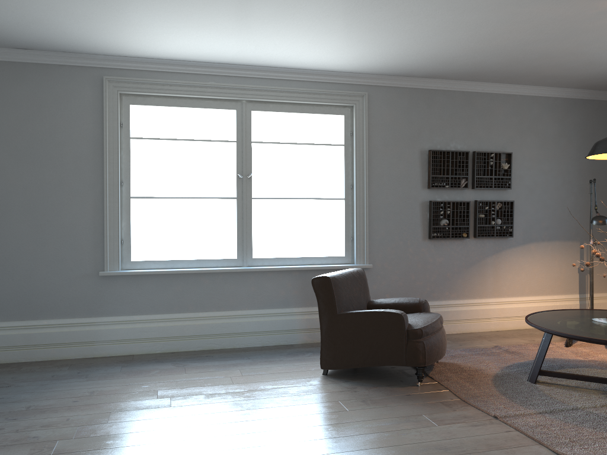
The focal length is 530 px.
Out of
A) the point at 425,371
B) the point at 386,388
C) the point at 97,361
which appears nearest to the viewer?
the point at 386,388

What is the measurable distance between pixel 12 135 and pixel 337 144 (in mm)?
3027

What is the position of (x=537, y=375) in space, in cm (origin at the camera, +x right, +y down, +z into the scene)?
(172, 112, 386)

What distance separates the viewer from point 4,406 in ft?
11.5

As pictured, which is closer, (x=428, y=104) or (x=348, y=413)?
(x=348, y=413)

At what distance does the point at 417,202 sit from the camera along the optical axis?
563 centimetres

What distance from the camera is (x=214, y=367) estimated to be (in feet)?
14.5

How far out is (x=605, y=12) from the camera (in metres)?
3.85

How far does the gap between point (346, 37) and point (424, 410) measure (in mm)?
2933

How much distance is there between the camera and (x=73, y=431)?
10.0ft

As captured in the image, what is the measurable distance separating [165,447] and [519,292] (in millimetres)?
4483

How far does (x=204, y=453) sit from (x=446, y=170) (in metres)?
4.02

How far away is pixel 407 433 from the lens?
3.00 metres

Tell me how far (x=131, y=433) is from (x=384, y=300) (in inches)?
94.9

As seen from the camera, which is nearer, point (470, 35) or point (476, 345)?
point (470, 35)

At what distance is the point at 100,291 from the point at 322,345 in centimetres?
215

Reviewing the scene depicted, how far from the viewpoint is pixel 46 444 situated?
2.89m

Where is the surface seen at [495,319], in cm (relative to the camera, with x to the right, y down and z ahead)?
(213, 105, 583)

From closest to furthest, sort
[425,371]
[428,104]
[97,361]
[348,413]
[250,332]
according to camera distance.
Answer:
[348,413] → [425,371] → [97,361] → [250,332] → [428,104]

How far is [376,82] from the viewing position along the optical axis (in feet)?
18.0

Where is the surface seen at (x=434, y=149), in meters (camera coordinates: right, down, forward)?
(1.41, -0.81, 5.68)

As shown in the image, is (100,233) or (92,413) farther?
(100,233)

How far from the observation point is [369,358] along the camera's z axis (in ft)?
13.0
